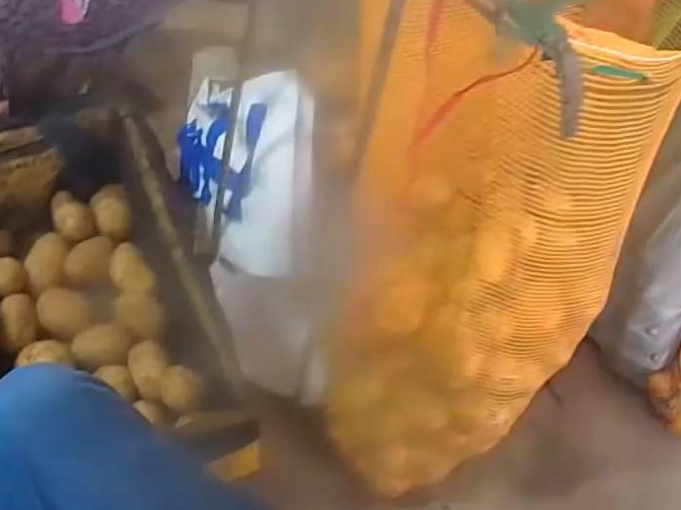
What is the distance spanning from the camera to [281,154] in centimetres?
77.8

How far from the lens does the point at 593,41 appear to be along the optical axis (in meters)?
0.402

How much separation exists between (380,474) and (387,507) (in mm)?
68

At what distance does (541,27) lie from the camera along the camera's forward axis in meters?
0.301

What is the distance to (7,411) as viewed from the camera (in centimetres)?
35.6

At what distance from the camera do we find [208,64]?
1.444 m

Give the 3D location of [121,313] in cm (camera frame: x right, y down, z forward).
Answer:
(-34.6, 9.6, 91.6)

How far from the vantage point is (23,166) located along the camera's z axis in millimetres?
942

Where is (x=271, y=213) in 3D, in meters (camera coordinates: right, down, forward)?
(-0.093, -0.055, 0.815)

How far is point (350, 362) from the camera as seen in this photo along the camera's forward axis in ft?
2.337

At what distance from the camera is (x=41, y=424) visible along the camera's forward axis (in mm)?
353

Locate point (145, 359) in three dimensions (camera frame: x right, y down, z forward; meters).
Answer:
(-0.289, 0.159, 0.864)

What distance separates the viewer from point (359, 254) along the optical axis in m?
0.647
